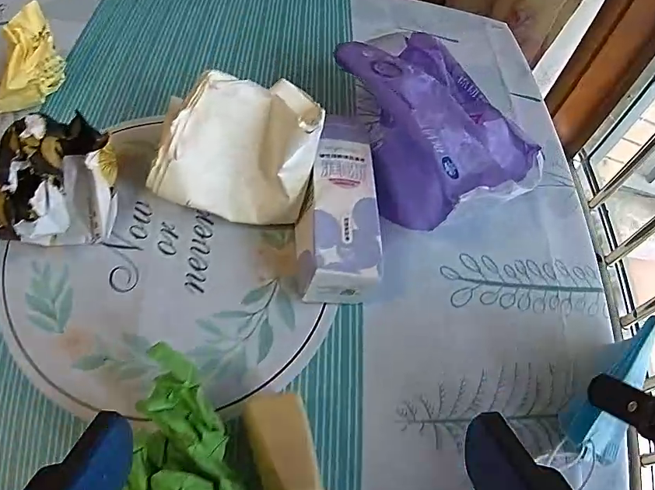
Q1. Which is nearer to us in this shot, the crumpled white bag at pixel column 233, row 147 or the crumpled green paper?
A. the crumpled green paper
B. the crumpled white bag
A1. A

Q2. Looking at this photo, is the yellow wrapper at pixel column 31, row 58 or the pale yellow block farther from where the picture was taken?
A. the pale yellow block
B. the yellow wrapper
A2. B

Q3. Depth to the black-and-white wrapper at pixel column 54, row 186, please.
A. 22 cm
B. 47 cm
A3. A

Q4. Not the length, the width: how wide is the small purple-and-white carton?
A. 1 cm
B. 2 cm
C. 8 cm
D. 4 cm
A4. D

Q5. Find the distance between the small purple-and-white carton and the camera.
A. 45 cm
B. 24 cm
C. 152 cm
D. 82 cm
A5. B

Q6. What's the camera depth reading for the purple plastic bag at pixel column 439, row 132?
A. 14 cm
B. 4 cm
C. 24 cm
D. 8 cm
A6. C

